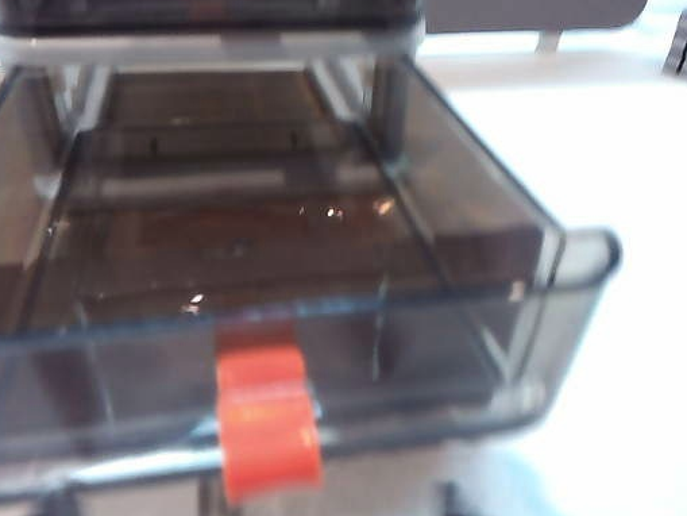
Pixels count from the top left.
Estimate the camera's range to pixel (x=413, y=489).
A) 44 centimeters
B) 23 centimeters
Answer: B
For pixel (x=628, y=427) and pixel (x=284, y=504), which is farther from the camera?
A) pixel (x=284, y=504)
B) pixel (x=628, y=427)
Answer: B
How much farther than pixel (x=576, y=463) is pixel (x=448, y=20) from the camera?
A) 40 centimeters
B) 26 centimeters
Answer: A
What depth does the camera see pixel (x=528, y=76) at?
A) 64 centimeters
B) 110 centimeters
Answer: A
